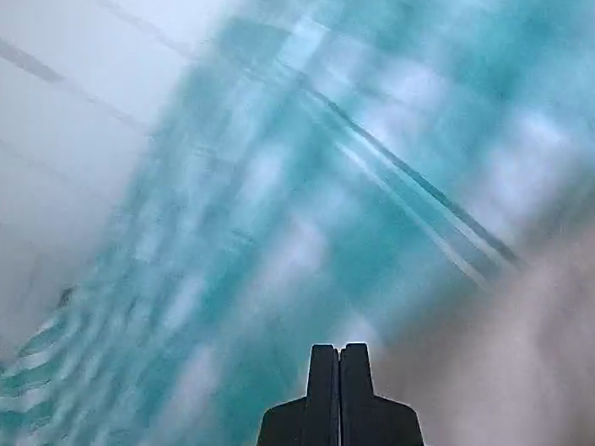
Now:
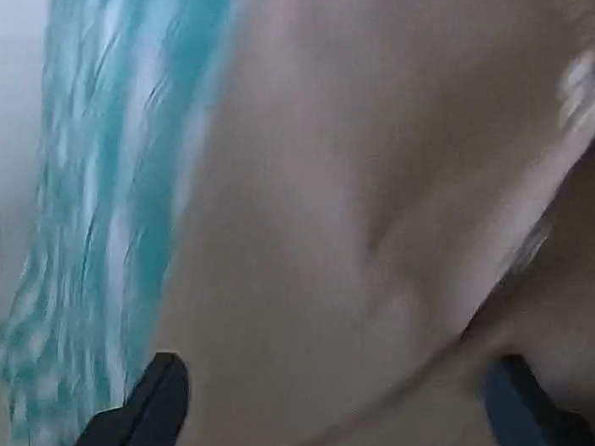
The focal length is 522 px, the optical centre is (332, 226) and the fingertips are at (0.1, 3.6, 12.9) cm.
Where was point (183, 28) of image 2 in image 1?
[360, 232]
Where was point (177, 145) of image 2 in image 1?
[317, 334]
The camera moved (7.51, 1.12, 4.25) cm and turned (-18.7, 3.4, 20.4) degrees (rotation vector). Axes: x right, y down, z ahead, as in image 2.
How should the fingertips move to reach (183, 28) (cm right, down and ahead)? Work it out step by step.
Same point in image 1: (360, 232)
Lens distortion: too large to triangulate
Depth ≈ 30.3 cm
Right of the camera ≈ -9.4 cm
Down from the camera ≈ -12.5 cm
From the fingertips = (right, down, depth) - fingertips = (-9.4, -12.5, 30.3) - (0.1, 3.6, 12.9) = (-9.5, -16.1, 17.4) cm
If I closed now, would that point be between the fingertips? no
